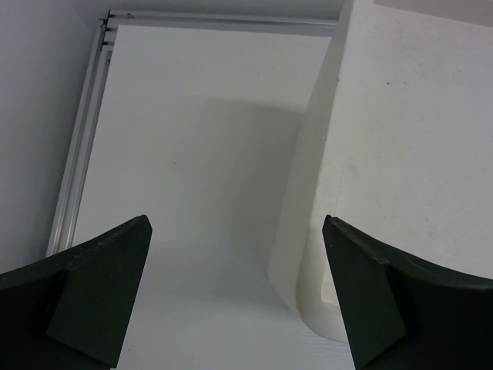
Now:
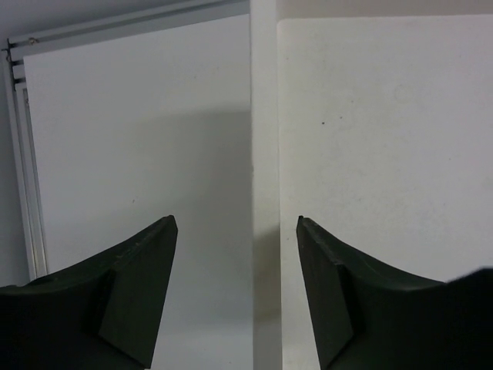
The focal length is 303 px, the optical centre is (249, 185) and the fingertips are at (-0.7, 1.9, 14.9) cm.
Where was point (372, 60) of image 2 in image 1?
[438, 47]
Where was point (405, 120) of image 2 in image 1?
[458, 97]
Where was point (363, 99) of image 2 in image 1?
[426, 73]
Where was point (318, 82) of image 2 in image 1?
[391, 53]
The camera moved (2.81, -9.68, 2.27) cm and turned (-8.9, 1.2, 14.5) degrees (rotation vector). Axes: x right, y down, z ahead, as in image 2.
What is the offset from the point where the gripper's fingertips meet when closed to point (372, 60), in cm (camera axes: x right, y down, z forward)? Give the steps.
Same point in image 1: (438, 47)
Lens distortion: small
Without the rotation = (438, 47) rotated by (8.9, -1.2, -14.5) degrees = (398, -60)
Disparity in y = -60 - 60 = -120 px
Pixels from centre = -60 - 185 = -245 px
Depth = (focal length · move down - pixels from centre · move ahead) / disparity = (303 · (-9.68) - (-245) · 2.27) / (-120) = (-2933.04 - (-556.15)) / (-120) = -2376.89 / (-120) = 19.8 cm
Right of the camera = (x - centre x) · depth / focal length = (372 - 249) · 19.8 / 303 = 8.0 cm
Down from the camera = (y - centre y) · depth / focal length = (60 - 185) · 19.8 / 303 = -8.2 cm
Offset = (right, down, depth) - fingertips = (8.0, -8.2, 19.8) - (-0.7, 1.9, 14.9) = (8.7, -10.1, 4.9) cm
Between the fingers? no
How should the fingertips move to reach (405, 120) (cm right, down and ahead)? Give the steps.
Same point in image 1: (458, 97)
Lens distortion: small
Without the rotation = (458, 97) rotated by (8.9, -1.2, -14.5) degrees = (427, -8)
Disparity in y = -8 - 120 = -128 px
Pixels from centre = -8 - 185 = -193 px
Depth = (focal length · move down - pixels from centre · move ahead) / disparity = (303 · (-9.68) - (-193) · 2.27) / (-128) = (-2933.04 - (-438.11)) / (-128) = -2494.93 / (-128) = 19.5 cm
Right of the camera ≈ 10.2 cm
Down from the camera ≈ -4.2 cm
Offset = (right, down, depth) - fingertips = (10.2, -4.2, 19.5) - (-0.7, 1.9, 14.9) = (10.9, -6.1, 4.6) cm
Between the fingers? no
